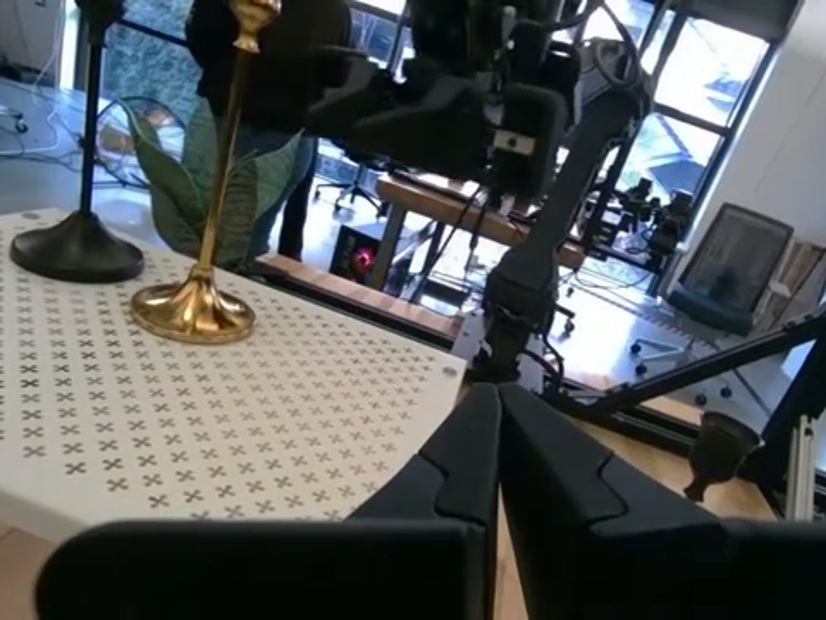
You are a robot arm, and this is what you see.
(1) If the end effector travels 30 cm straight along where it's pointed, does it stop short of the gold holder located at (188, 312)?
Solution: nope
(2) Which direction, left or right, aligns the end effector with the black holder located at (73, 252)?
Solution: left
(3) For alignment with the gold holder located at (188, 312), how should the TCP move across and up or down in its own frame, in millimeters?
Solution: left: 157 mm, down: 50 mm
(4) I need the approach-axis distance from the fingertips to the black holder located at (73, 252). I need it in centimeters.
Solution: 21.7 cm
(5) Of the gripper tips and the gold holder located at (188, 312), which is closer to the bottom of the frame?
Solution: the gripper tips
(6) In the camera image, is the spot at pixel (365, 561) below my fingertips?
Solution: yep
